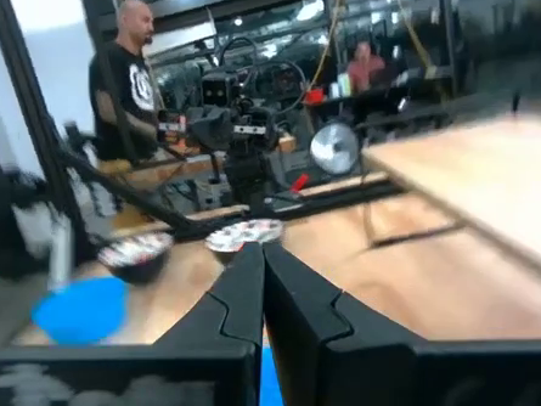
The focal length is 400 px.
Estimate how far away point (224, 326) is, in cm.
6.3
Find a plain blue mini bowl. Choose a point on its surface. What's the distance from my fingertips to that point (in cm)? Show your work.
Where the fingertips would meet: pixel (269, 264), depth ≈ 10.9 cm
Plain blue mini bowl: pixel (96, 300), depth ≈ 55.4 cm
Ahead = object depth − fingertip depth = 55.4 − 10.9 = 44.5 cm
Right of the fingertips ≈ -19.9 cm
Down from the fingertips ≈ 12.7 cm
Distance = √(ahead² + right² + down²) = √(44.5² + (-19.9)² + 12.7²) = 50.4 cm
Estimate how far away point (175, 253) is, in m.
0.743
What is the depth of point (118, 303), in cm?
52.2
